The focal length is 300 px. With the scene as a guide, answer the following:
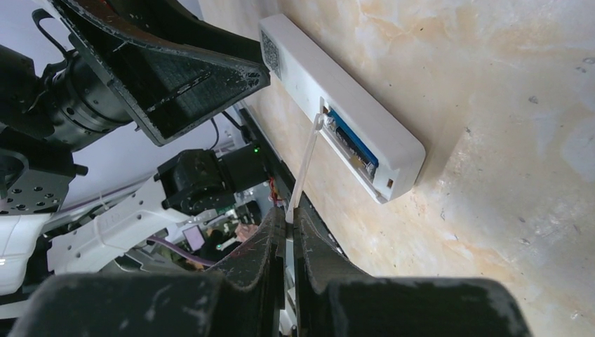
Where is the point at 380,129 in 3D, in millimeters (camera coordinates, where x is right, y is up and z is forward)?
(38, 19, 141)

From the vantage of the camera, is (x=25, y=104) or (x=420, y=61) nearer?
(x=420, y=61)

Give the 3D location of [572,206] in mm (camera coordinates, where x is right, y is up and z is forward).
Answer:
(80, -10, 87)

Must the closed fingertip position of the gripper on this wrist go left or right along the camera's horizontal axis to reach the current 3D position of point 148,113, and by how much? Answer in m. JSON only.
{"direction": "left", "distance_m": 0.092}

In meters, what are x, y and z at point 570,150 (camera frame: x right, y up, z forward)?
(0.074, 0.005, 0.082)

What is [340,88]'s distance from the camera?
157 millimetres

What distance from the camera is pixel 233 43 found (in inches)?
9.69

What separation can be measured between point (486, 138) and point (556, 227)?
35mm

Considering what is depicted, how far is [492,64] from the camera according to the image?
3.62 inches

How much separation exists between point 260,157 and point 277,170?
0.140 feet

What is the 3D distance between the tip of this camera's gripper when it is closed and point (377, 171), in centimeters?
4.7

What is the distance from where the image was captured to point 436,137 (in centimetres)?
12.7

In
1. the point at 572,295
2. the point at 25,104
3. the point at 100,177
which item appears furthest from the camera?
the point at 100,177

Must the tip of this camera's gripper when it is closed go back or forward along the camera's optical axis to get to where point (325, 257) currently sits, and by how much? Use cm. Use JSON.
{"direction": "back", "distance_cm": 6.4}

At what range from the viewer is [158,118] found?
0.654 feet

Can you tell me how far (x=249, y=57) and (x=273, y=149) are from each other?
0.195 m

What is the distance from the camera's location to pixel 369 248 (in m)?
0.251

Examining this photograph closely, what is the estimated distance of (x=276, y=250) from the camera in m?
0.090

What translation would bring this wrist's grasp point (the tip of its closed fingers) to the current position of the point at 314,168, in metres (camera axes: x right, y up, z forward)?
(0.021, 0.022, 0.150)

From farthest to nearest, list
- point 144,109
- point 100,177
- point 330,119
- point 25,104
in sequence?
point 100,177
point 25,104
point 144,109
point 330,119

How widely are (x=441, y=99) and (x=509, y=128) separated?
0.091 ft

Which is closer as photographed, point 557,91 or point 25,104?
point 557,91

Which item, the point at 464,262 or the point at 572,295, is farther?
the point at 464,262

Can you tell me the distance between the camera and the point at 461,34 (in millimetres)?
97

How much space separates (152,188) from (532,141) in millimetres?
425

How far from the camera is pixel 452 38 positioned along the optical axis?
0.101m

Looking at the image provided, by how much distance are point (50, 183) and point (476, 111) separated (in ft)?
1.065
